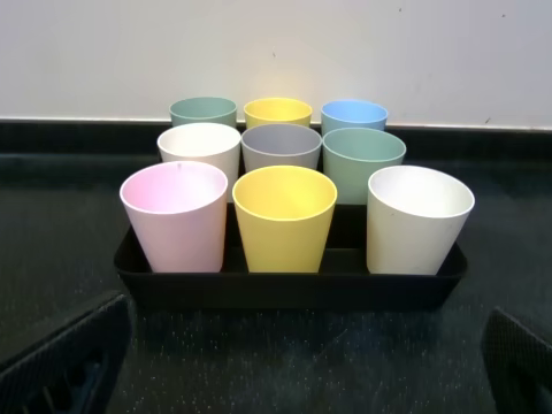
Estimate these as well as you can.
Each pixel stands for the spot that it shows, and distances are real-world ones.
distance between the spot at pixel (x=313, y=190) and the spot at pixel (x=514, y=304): 0.189m
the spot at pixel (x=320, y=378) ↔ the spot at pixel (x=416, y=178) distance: 0.170m
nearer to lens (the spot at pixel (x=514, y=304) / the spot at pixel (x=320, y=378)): the spot at pixel (x=320, y=378)
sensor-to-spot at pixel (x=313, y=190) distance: 0.293m
